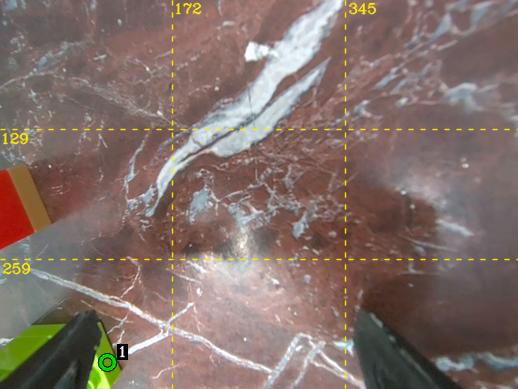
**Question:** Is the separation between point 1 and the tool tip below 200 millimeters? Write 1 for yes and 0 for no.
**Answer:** 1

